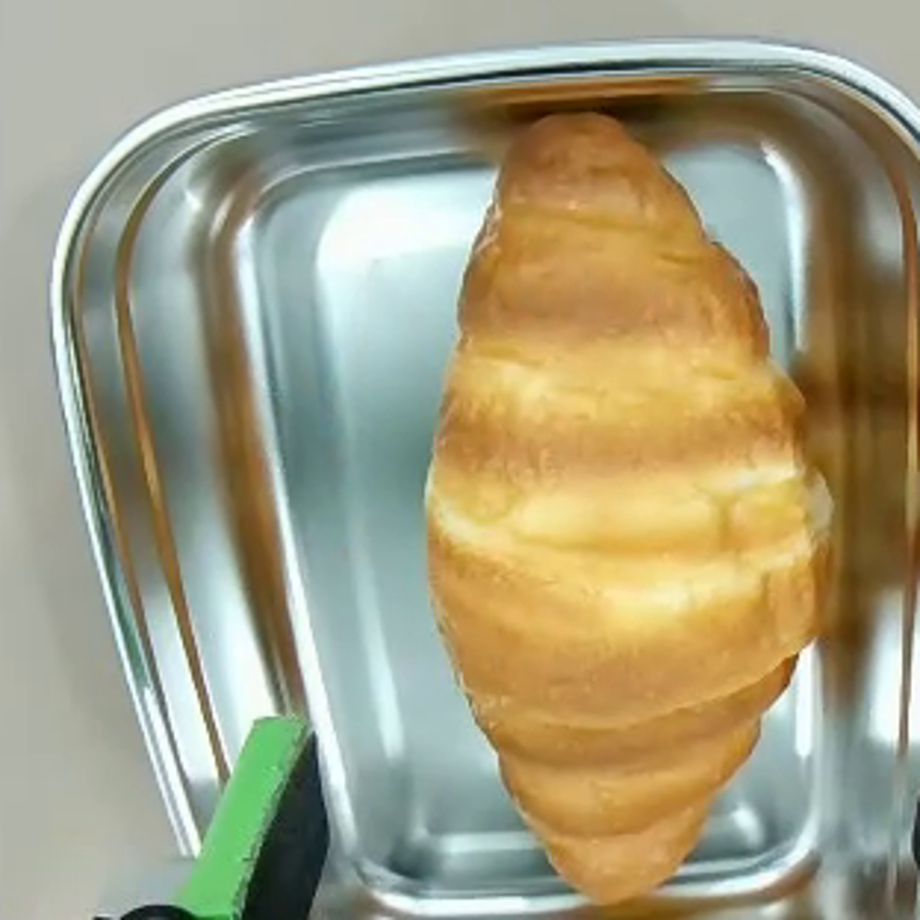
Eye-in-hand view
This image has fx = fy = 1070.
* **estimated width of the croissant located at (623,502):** 2.5 inches
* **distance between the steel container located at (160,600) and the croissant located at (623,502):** 2.9 inches
